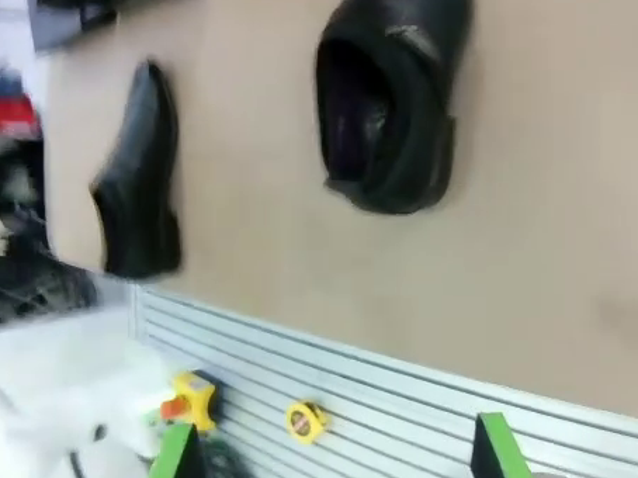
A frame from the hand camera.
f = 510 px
Give me the depth of the big shoe at <394, 69>.
Answer: Looks like 31.6cm.
Distance between the point at <430, 184> and the big shoe at <394, 69> please
Answer: Just about 8.5cm.
Depth of the point at <152, 294> from the viewer?
Answer: 94.9cm or so.
Next, the distance between the point at <152, 294> and the point at <228, 447>.
Answer: ~32.6cm
Guess how far the point at <228, 447> is from the lens.
Answer: 84.3cm or so.
How far away does the point at <447, 61> sit from the point where this was shot?
Answer: It's roughly 33.3cm from the lens.
how far away is the point at <177, 220> from the camera in this shot
Answer: Around 62.2cm.
